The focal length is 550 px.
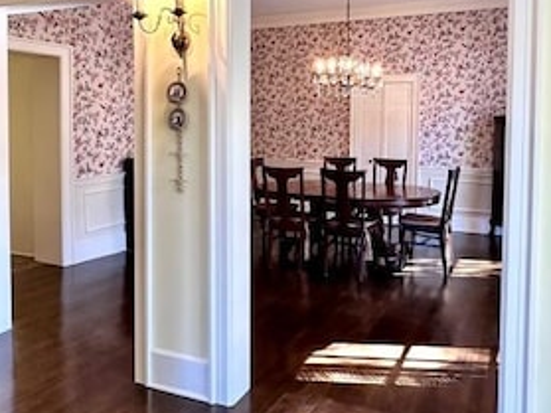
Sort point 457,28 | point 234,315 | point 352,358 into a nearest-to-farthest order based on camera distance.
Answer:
point 234,315 → point 352,358 → point 457,28

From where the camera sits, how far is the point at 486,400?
9.52 feet

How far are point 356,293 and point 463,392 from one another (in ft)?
5.68

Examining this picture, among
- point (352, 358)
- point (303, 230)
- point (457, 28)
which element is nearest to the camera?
point (352, 358)

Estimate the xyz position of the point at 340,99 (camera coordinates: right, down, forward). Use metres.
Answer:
(0.94, -1.53, 7.60)

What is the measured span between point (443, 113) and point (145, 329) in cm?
518

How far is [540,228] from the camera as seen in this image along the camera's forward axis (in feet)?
6.81

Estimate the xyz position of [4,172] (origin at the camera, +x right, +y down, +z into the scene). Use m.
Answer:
(-1.82, -0.25, 3.85)

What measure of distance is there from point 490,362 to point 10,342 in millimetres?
3033

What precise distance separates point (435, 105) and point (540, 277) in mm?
5262

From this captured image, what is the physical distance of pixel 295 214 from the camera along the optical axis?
5335 millimetres

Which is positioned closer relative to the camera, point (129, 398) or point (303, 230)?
point (129, 398)

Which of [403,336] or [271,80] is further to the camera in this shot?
[271,80]

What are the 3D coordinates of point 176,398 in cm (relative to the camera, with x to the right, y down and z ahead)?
(-50, 97, 303)

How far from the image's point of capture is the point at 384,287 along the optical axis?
4.83m

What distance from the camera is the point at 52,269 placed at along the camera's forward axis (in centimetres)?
560

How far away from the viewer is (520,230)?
2.09 meters

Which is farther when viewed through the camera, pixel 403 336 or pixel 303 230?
pixel 303 230

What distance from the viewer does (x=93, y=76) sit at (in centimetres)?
569

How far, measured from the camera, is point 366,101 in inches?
291

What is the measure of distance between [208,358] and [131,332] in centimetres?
118

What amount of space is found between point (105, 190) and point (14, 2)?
9.50ft

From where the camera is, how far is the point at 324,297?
4.59 metres
